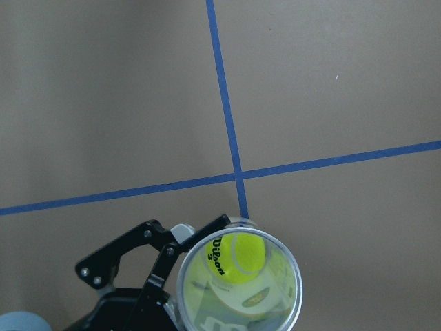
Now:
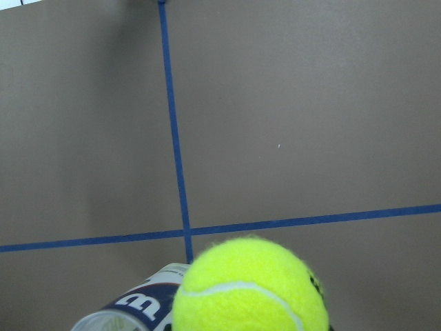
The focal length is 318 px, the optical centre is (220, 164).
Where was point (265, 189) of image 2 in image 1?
[323, 125]
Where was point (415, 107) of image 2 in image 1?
out of view
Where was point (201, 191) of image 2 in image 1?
[253, 130]
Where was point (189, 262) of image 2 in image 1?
[243, 207]
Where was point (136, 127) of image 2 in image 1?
[175, 64]
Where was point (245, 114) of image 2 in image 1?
[297, 47]
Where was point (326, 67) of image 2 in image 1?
out of view
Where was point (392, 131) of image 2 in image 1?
out of view
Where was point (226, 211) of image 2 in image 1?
[281, 150]
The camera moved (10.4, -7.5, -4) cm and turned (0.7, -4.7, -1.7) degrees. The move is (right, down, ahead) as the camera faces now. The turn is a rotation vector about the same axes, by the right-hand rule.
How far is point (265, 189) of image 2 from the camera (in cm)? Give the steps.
Same point in image 1: (323, 125)
Lens distortion: small
Corrected for the turn = (323, 125) rotated by (-0.7, 4.7, 1.7) degrees = (354, 131)
Disparity in x = 354 - 265 = 89 px
Pixels from centre = 354 - 220 = 134 px
Depth = (focal length * move right - pixels from centre * move ahead) / disparity = (318 * 10.4 - 134 * (-4)) / 89 = (3307.2 - (-536)) / 89 = 3843.2 / 89 = 43.2 cm
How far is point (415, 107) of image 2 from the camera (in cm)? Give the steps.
Same point in image 1: out of view, so can't triangulate
Depth: about 41.1 cm
